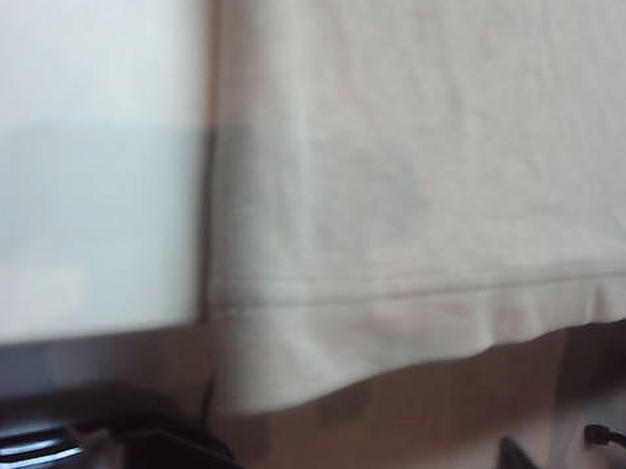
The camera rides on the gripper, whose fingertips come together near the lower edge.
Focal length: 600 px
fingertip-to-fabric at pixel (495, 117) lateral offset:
5.1 cm right
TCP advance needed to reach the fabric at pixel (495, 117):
12.0 cm
